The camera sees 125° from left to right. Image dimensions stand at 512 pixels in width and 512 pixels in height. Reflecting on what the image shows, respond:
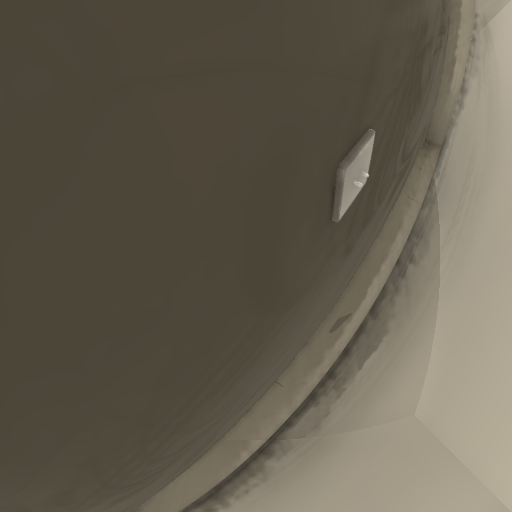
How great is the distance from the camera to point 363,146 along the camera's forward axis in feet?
0.658

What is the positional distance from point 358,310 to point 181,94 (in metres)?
1.147

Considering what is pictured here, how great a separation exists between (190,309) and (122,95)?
0.369ft

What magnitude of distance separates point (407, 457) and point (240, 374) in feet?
0.906

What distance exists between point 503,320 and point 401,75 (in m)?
0.331

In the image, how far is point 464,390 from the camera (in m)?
0.078

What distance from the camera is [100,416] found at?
4.17 inches

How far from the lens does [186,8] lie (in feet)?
0.130

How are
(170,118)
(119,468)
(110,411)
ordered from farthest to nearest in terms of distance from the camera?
(119,468), (110,411), (170,118)

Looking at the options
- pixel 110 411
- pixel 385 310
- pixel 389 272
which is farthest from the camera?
pixel 389 272

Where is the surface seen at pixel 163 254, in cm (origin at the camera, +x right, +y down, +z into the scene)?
(-3.9, -0.1, 9.3)

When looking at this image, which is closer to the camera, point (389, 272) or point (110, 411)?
point (110, 411)

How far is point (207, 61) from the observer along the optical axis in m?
0.058

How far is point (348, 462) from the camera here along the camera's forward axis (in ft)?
0.447

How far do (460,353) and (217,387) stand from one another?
10.64 inches

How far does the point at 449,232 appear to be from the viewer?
0.295 metres

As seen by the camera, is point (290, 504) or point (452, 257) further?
point (452, 257)

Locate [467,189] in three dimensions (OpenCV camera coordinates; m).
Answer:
(0.353, -0.111, 0.268)

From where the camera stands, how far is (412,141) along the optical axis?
64.4 centimetres

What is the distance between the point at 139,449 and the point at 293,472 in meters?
0.204

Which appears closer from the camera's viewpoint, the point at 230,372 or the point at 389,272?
the point at 230,372

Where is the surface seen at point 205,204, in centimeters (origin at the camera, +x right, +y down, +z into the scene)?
(-2.2, -2.2, 9.7)

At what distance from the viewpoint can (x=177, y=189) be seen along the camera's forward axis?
8.2 cm
